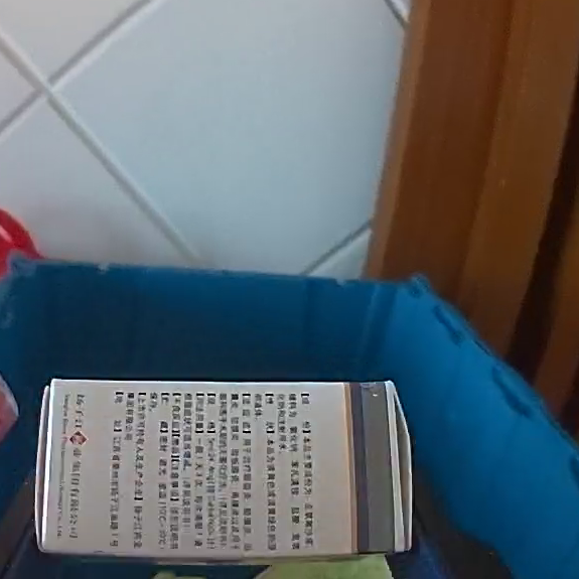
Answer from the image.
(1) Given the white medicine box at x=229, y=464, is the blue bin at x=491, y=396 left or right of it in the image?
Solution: Right
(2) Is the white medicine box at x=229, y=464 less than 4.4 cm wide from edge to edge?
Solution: Yep
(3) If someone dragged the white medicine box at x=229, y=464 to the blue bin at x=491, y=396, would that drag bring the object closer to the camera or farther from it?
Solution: Farther
